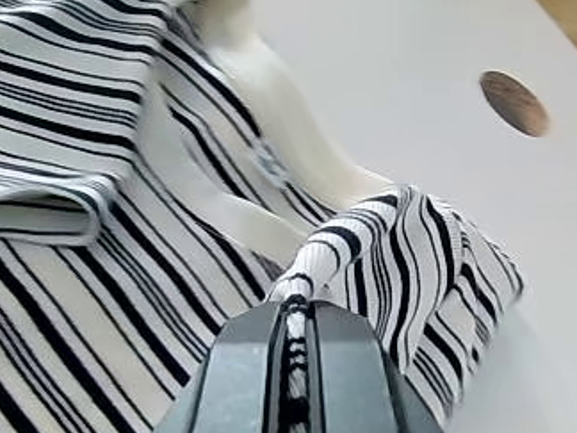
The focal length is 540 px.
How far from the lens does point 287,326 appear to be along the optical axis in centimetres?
9.0

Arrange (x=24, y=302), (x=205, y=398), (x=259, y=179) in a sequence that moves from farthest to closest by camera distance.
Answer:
1. (x=259, y=179)
2. (x=24, y=302)
3. (x=205, y=398)

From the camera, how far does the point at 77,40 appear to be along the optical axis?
188mm

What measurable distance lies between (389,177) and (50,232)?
0.140 meters

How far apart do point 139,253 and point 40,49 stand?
0.247 ft

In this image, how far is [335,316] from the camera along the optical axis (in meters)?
0.086

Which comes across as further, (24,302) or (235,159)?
(235,159)

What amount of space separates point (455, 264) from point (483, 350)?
0.032 metres

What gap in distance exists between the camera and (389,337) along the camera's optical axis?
0.503 ft

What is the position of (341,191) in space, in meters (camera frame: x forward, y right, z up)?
(0.212, 0.020, 0.009)

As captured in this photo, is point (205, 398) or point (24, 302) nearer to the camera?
point (205, 398)

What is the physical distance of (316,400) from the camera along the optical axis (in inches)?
2.63

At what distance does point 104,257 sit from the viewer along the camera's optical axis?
0.153 meters

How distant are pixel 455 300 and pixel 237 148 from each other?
0.308 feet

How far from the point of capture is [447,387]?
0.544 feet

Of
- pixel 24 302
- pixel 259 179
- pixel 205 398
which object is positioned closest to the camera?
pixel 205 398

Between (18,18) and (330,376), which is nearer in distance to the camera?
(330,376)

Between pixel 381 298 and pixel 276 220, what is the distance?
49mm

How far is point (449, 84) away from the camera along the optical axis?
0.301m

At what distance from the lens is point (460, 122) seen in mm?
284

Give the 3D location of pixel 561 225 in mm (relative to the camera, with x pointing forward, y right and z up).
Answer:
(267, 137, -5)

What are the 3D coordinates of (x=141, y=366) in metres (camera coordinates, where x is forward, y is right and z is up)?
(0.141, -0.039, -0.040)
